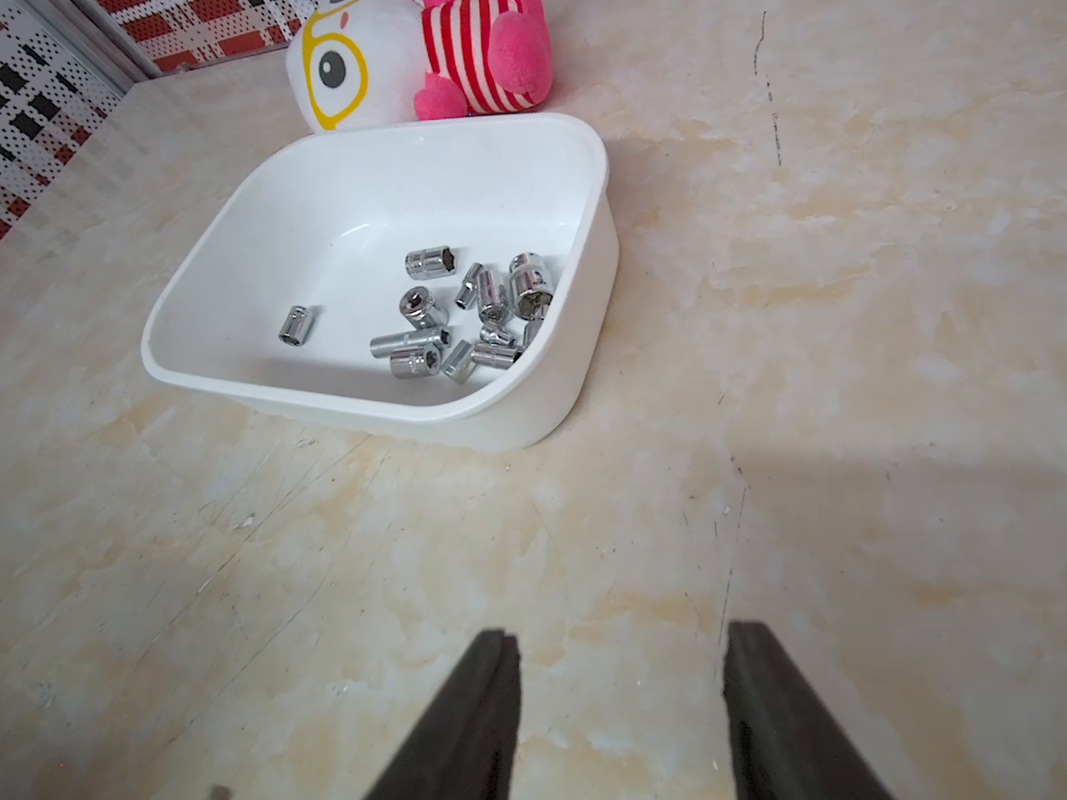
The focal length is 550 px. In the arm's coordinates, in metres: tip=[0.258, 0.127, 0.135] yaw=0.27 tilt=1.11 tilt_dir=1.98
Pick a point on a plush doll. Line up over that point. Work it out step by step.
Plush doll: at (388, 61)
Spot straight below the gripper: (714, 727)
Offset right in the picture ≈ -0.172 m
Offset up in the picture ≈ 0.351 m
Picture right, in the arm's axes = (cos(yaw), sin(yaw)) = (cos(0.27), sin(0.27)) = (0.964, 0.267)
Picture up, in the arm's axes = (-sin(yaw), cos(yaw)) = (-0.267, 0.964)
Move = offset right × picture right + offset up × picture up = -0.172 × (0.964, 0.267) + 0.351 × (-0.267, 0.964) = (-0.260, 0.292) m
New position = tip + move = (0.258, 0.127) + (-0.260, 0.292) = (-0.002, 0.419) m
Distance to move = √((-0.260)² + 0.292²) = 0.391 m
Lined up before moving (within 0.02 m)? 0.391 ≥ 0.02, so no
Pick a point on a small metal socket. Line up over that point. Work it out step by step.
Small metal socket: at (431, 263)
Spot straight below the gripper: (714, 727)
Offset right in the picture ≈ -0.146 m
Offset up in the picture ≈ 0.224 m
Picture right, in the arm's axes = (cos(yaw), sin(yaw)) = (cos(0.27), sin(0.27)) = (0.964, 0.267)
Picture up, in the arm's axes = (-sin(yaw), cos(yaw)) = (-0.267, 0.964)
Move = offset right × picture right + offset up × picture up = -0.146 × (0.964, 0.267) + 0.224 × (-0.267, 0.964) = (-0.201, 0.177) m
New position = tip + move = (0.258, 0.127) + (-0.201, 0.177) = (0.057, 0.304) m
Distance to move = √((-0.201)² + 0.177²) = 0.268 m
Lined up before moving (within 0.02 m)? 0.268 ≥ 0.02, so no
